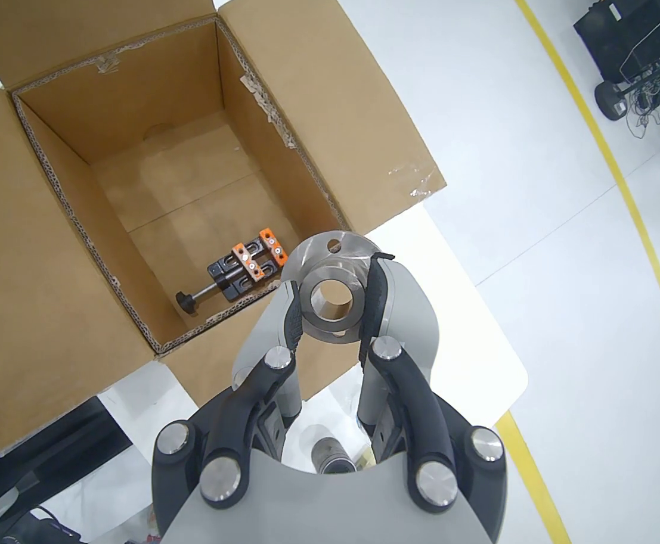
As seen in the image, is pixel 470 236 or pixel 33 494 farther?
pixel 470 236

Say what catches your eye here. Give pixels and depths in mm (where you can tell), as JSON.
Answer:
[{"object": "open cardboard box", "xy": [74, 143], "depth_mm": 355}, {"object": "silver metal flange", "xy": [329, 289]}]

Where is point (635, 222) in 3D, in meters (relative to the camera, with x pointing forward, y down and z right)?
(1.629, -0.295, 1.852)

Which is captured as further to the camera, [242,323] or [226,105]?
[226,105]

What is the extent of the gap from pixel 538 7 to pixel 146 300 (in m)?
2.648

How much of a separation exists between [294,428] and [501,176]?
1.479m

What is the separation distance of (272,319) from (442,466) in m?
0.066

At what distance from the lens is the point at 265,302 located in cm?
29.2

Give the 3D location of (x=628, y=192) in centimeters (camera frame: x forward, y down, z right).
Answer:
(164.3, -48.0, 182.6)

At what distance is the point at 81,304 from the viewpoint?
0.239 m

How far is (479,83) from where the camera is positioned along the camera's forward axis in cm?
141.9

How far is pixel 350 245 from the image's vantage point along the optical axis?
124 mm

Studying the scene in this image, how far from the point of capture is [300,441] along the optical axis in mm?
433

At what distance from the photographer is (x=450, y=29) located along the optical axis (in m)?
1.413

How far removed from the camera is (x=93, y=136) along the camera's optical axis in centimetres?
36.2

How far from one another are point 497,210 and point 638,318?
1.142 m

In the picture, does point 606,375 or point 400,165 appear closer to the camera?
point 400,165

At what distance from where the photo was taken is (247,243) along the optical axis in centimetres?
42.2
